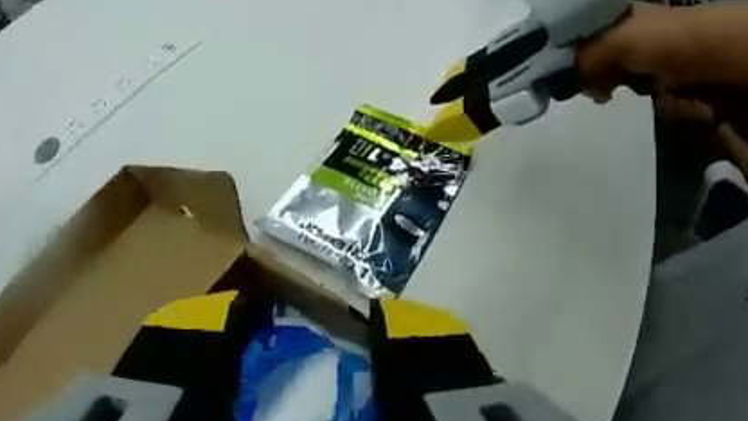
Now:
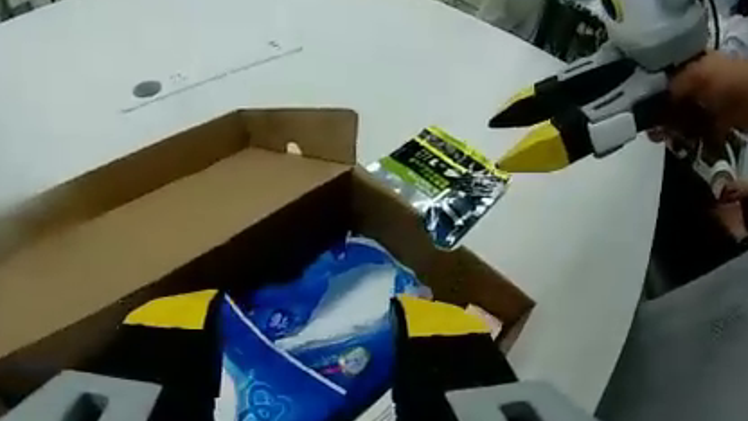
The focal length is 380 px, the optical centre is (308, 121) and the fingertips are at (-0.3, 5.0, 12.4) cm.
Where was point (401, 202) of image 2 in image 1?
[317, 271]
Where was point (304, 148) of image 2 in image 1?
[195, 214]
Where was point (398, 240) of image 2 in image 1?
[327, 315]
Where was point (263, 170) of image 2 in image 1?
[166, 241]
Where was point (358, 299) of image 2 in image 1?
[297, 401]
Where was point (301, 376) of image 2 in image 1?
out of view
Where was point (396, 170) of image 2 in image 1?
[329, 181]
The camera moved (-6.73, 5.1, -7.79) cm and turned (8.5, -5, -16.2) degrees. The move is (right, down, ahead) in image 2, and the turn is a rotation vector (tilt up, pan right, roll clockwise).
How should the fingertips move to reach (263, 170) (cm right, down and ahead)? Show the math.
Same point in image 1: (166, 241)
Lens distortion: too large to triangulate
Estimated depth ~ 29.7 cm
Right of the camera = (x - centre x) * depth / focal length = (263 - 308) * 29.7 / 380 = -3.5 cm
Down from the camera = (y - centre y) * depth / focal length = (170 - 121) * 29.7 / 380 = 3.8 cm
Offset = (right, down, depth) - fingertips = (-3.5, 3.8, 29.7) - (-0.3, 5.0, 12.4) = (-3.2, -1.2, 17.3) cm
Between the fingers? no
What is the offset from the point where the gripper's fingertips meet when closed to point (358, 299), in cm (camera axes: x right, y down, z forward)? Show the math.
Same point in image 1: (297, 401)
Lens distortion: too large to triangulate
Estimated depth ~ 21.4 cm
Right of the camera ~ 3.1 cm
Down from the camera ~ 10.9 cm
Offset = (right, down, depth) - fingertips = (3.1, 10.9, 21.4) - (-0.3, 5.0, 12.4) = (3.4, 5.9, 9.0) cm
Between the fingers? no
